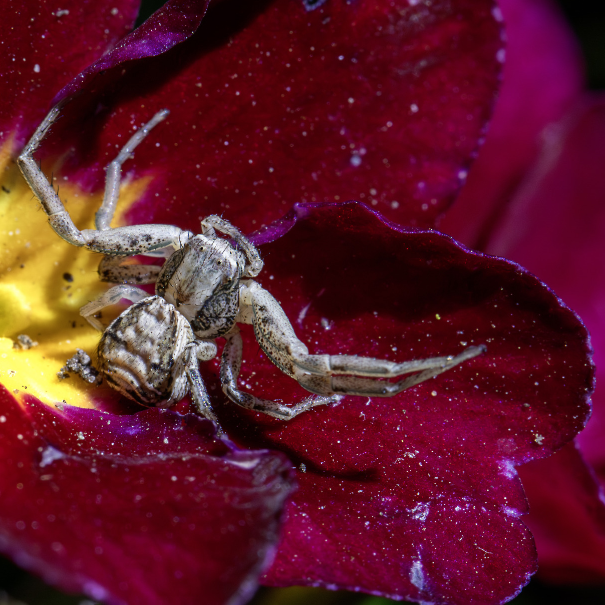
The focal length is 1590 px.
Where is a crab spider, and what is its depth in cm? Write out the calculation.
Pixel: (198, 308)
Edges: (18, 160), (391, 394)
Span in the image = √((391 - 18)² + (394 - 160)²) = 440 px
Actual span ≈ 1.4 cm
Distance from the camera = focal length × actual span / span in the image = 1590 × 1.4 / 440 = 5.1 cm
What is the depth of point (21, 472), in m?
0.043
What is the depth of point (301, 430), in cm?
4.8
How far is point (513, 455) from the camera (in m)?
0.047
